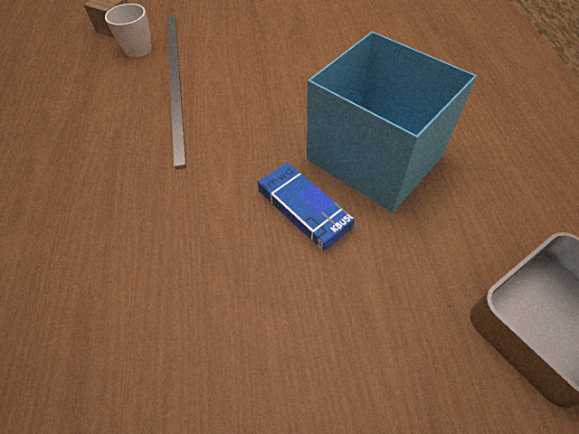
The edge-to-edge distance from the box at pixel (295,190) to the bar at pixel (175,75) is 0.08 m.
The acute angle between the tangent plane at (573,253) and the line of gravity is 0 deg.
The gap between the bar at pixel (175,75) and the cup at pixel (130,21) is 0.02 m.
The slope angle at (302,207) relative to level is 0 deg.
